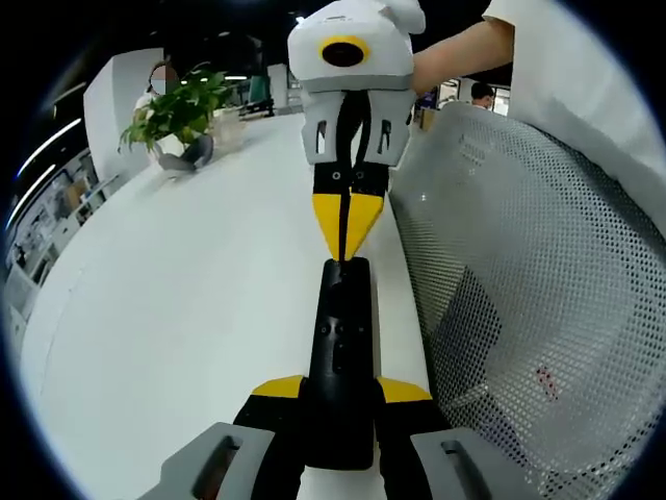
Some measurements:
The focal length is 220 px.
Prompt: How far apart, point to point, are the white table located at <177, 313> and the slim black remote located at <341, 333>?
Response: The direct distance between the white table located at <177, 313> and the slim black remote located at <341, 333> works out to 15.5 cm.

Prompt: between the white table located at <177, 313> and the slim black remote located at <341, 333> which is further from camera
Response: Between the white table located at <177, 313> and the slim black remote located at <341, 333>, the object deeper in the scene is the white table.

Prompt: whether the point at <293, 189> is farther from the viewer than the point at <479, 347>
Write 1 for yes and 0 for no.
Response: 1

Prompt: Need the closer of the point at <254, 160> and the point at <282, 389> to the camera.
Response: Of the point at <254, 160> and the point at <282, 389>, the shallower in depth is the point at <282, 389>.

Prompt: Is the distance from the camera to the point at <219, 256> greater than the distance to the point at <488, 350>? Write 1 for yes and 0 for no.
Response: 1

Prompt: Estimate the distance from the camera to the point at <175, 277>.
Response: The z-distance from the camera to the point at <175, 277> is 18.6 cm.

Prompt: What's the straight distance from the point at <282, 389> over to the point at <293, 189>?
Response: Straight-line distance, the point at <282, 389> to the point at <293, 189>: 28.5 cm.

